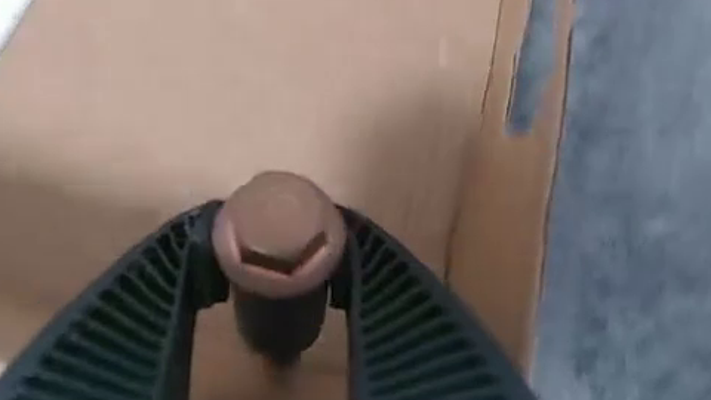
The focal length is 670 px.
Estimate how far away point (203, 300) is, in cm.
11.5
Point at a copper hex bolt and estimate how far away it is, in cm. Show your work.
Location: (279, 233)
Edge pixels: (213, 246), (328, 280)
Span in pixels = sqrt((328 - 213)^2 + (280 - 246)^2) = 120 px
Actual span: about 1.9 cm
Distance = focal length * actual span / span in pixels = 670 * 1.9 / 120 = 10.6 cm
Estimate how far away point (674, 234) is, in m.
0.18
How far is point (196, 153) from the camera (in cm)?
19.1
